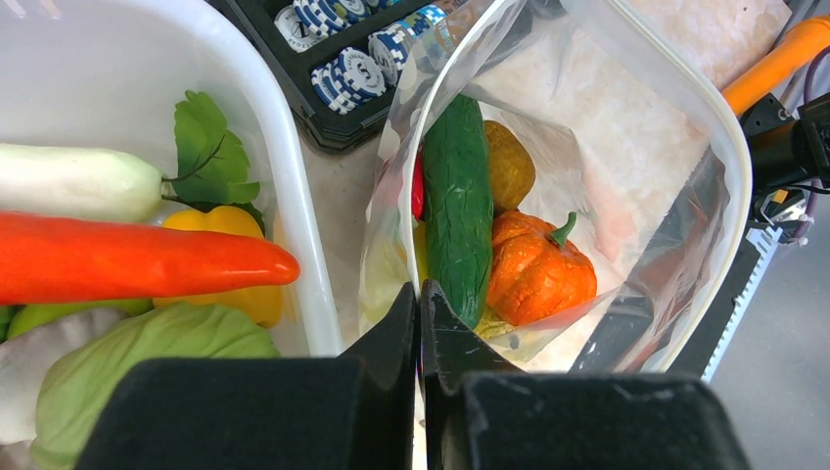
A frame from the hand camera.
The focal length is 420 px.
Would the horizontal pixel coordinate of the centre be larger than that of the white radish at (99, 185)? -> yes
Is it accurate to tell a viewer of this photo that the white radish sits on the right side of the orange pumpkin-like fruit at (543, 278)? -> no
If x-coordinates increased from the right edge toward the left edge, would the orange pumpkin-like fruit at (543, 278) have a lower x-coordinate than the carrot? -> yes
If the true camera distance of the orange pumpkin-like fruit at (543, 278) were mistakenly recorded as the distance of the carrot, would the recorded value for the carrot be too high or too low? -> too high
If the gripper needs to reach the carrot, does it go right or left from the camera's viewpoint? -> left
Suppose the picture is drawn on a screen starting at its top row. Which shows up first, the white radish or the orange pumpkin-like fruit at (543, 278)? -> the white radish
